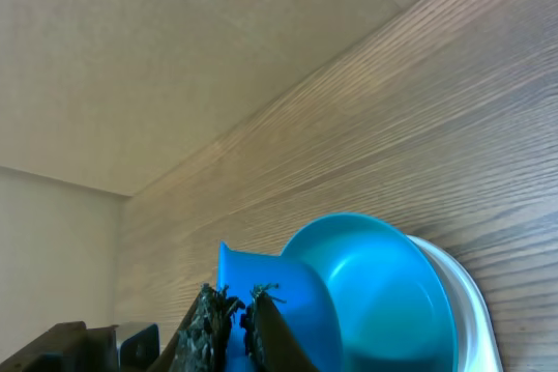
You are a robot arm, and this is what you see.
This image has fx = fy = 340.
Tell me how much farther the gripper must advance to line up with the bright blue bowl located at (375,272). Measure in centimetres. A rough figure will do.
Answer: 17
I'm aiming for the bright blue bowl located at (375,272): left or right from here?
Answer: right
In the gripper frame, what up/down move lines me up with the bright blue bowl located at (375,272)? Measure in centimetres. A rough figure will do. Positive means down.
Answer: 13
